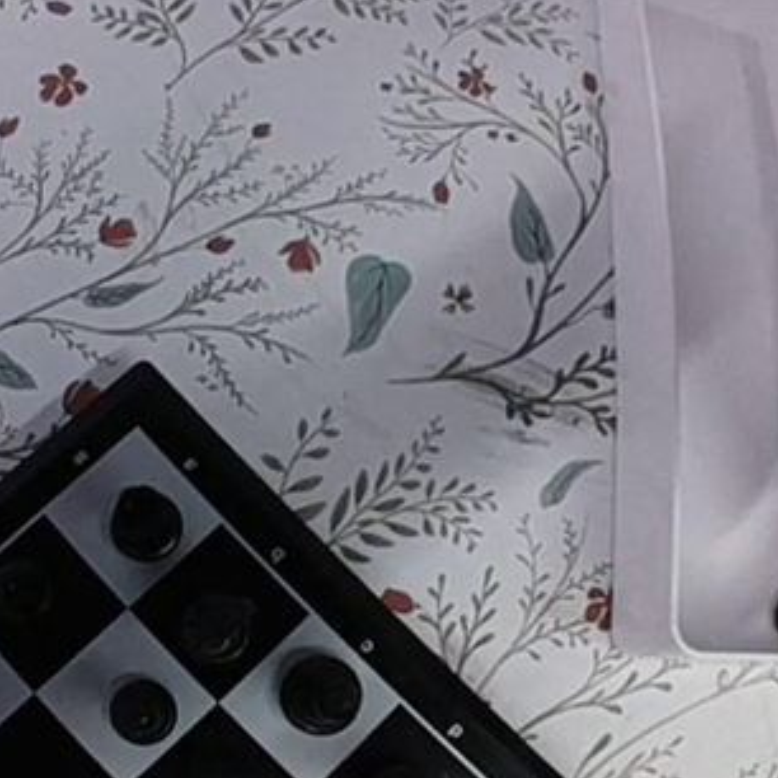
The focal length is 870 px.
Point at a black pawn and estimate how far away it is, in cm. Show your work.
Pixel: (319, 685)
Endpoints: (291, 666), (349, 724)
Apparent span = √((349 - 291)² + (724 - 666)²) = 82 px
Physical span ≈ 2.0 cm
Depth = focal length · physical span / apparent span = 870 · 2.0 / 82 = 21.2 cm
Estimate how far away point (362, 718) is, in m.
0.201
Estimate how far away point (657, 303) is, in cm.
25.2
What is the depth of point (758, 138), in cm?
30.7
